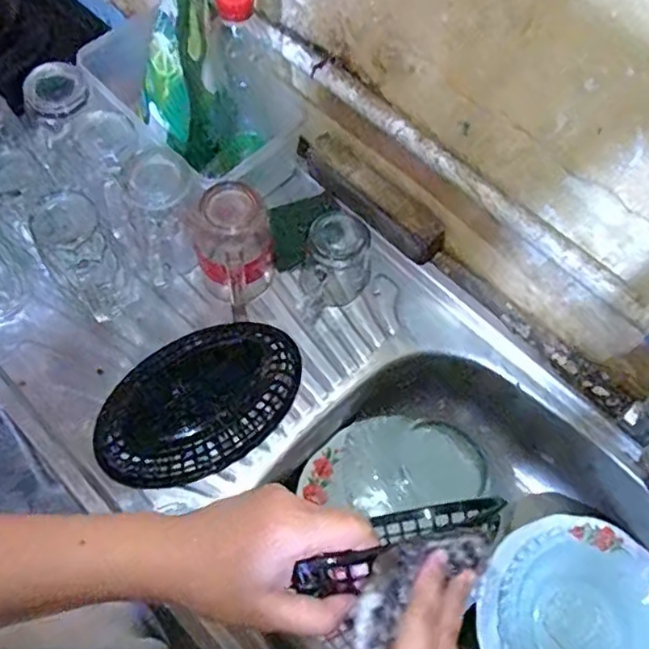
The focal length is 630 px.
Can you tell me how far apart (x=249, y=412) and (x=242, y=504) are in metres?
0.250

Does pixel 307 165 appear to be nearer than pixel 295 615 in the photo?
No

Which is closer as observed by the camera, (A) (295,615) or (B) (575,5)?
(A) (295,615)

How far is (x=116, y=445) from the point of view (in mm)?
571

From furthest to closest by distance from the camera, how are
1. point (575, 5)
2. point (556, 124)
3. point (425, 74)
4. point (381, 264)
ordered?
point (381, 264), point (425, 74), point (556, 124), point (575, 5)

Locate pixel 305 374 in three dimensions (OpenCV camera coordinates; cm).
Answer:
(-2.2, 5.3, 65.7)

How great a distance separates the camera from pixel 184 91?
0.629 m

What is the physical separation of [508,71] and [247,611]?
1.424ft

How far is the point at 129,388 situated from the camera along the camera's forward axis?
1.996 ft

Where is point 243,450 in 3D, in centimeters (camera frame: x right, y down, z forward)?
(-8.0, 12.2, 60.4)

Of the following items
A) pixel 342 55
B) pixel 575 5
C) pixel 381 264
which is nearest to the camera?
pixel 575 5

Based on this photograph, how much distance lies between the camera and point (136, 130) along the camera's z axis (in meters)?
0.657

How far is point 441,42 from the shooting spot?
536mm

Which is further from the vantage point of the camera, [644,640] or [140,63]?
[140,63]

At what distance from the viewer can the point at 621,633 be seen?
2.142 ft

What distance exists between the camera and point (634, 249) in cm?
53.3

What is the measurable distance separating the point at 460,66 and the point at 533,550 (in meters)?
0.475

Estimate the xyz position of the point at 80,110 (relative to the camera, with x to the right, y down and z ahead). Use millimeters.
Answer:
(-258, -224, 654)

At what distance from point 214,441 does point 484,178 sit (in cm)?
35.0

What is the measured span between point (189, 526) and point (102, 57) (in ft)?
1.873

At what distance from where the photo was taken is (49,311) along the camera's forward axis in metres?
0.679

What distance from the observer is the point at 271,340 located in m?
0.630

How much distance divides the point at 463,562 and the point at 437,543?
0.034 meters
